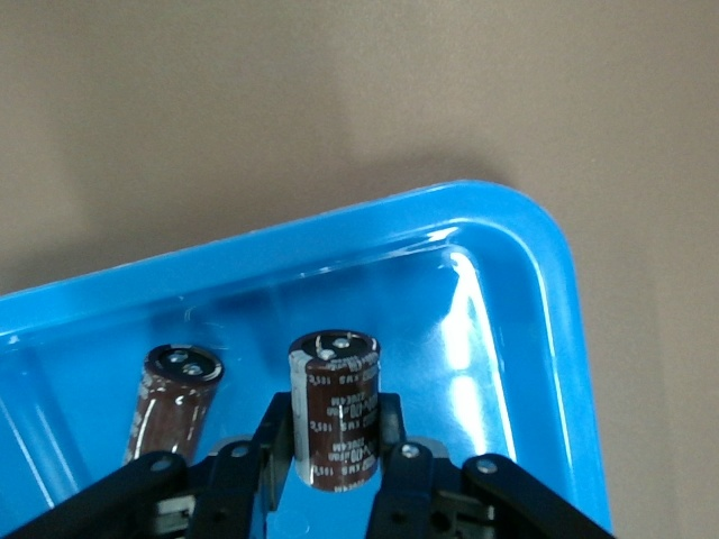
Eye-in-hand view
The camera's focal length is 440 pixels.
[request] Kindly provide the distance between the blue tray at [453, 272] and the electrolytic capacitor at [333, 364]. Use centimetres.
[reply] 6.2 cm
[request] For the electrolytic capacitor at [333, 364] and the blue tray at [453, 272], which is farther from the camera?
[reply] the blue tray
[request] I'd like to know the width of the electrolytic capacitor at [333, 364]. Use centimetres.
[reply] 2.7 cm
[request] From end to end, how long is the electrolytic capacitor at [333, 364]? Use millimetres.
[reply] 51 mm
